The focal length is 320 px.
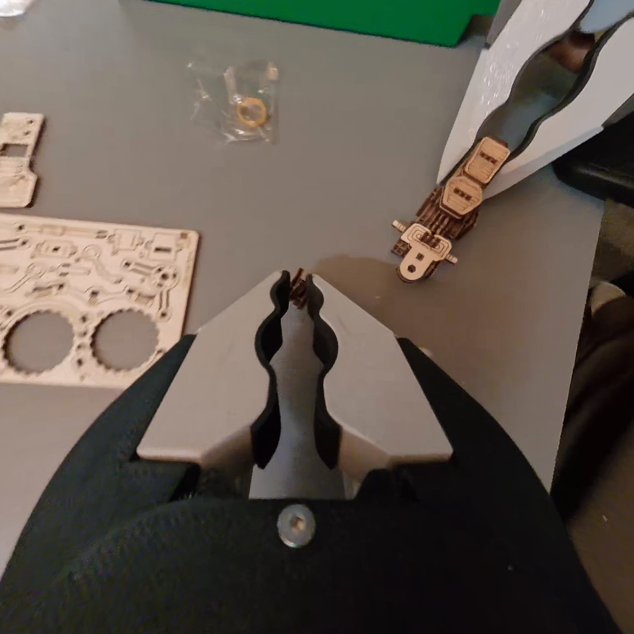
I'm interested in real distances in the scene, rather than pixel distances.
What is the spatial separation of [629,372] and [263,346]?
0.782 ft

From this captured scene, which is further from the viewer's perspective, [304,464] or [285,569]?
[304,464]

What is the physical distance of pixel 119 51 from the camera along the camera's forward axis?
0.213 metres

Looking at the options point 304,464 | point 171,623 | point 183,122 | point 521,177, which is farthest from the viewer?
point 183,122

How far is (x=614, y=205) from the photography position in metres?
1.176

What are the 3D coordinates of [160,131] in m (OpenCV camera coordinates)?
(-0.103, -0.121, 0.200)

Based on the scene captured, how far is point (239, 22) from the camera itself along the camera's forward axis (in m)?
0.233

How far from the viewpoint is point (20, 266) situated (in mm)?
164

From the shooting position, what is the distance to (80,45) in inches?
8.28

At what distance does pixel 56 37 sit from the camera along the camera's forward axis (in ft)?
0.688

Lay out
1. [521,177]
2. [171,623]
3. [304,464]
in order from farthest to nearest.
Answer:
[521,177]
[304,464]
[171,623]

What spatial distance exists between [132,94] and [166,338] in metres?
0.173

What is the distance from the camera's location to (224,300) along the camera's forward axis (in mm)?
176

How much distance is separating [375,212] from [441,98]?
11.3 centimetres

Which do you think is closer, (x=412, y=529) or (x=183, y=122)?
(x=412, y=529)

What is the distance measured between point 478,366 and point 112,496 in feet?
0.585

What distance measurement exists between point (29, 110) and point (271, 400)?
0.847 ft

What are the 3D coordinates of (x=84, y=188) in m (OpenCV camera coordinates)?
(-0.140, -0.078, 0.183)

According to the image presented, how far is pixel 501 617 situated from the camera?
0.044 meters

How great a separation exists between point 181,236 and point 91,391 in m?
0.093

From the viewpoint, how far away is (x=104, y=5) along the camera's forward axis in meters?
0.223

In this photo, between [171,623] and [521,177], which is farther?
[521,177]

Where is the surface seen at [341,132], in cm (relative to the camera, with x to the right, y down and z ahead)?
(1.5, -12.7, 21.7)
